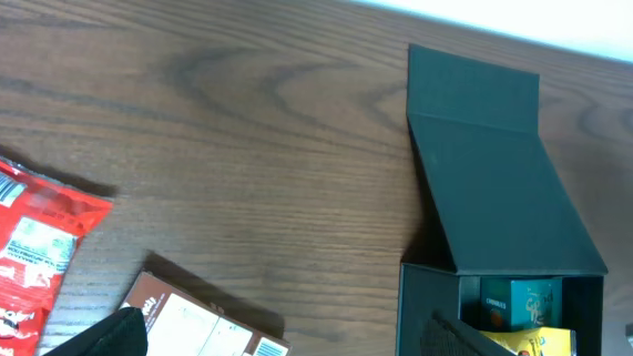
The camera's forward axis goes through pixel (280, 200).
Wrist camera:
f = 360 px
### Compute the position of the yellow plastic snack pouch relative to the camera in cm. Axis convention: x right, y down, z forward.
[26.8, 14.9, 36.5]

